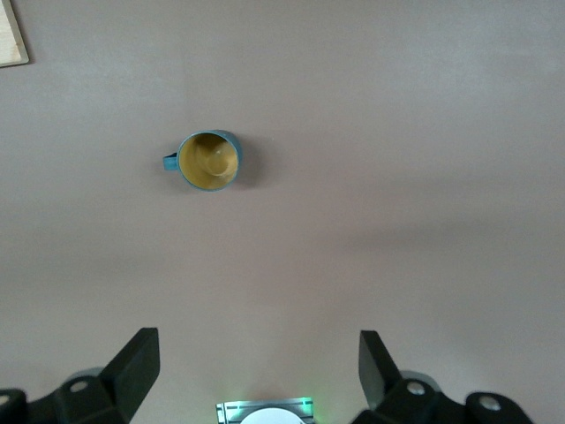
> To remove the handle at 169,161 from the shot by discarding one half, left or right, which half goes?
left
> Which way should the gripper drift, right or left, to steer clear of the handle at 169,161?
right
